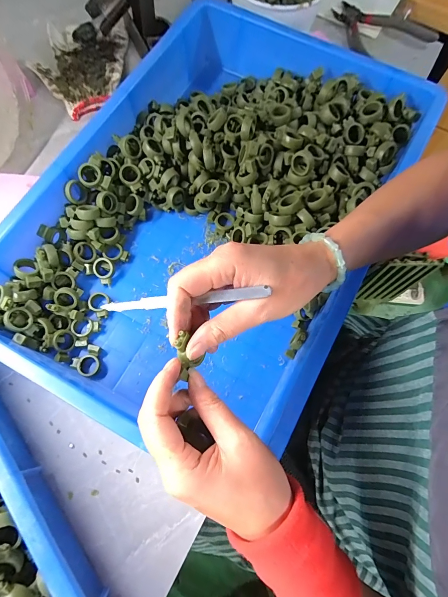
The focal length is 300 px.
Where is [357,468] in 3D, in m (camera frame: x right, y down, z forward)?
(0.138, 0.180, 0.293)

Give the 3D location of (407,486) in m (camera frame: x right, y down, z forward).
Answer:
(0.166, 0.175, 0.257)

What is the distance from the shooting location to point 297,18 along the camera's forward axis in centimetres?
53.6

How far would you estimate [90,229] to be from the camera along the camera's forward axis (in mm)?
376

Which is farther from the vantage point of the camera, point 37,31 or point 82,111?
point 37,31

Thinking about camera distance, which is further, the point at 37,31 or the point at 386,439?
the point at 37,31

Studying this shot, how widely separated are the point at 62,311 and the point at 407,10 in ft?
2.620

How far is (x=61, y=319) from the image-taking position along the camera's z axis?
0.353m

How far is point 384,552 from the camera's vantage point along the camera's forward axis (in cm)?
26.0

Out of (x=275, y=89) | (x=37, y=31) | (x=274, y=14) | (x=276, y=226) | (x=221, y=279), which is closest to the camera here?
(x=221, y=279)

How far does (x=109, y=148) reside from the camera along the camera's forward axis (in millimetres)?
423

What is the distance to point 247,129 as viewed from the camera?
0.401m

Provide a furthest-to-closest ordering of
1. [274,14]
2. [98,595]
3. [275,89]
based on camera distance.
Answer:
[274,14] → [275,89] → [98,595]

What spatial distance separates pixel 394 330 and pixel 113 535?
36.2 cm

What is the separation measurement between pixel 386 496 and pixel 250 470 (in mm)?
186

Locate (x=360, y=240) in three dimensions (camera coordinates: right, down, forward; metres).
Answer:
(0.113, -0.044, 0.263)

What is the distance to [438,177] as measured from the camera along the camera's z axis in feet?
0.944

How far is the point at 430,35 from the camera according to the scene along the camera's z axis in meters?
0.606

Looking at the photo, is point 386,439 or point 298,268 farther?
point 386,439

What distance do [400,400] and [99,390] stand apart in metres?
0.302

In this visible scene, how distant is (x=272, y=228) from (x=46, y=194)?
0.272m

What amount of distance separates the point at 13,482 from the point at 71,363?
133 millimetres

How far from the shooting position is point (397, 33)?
24.18 inches
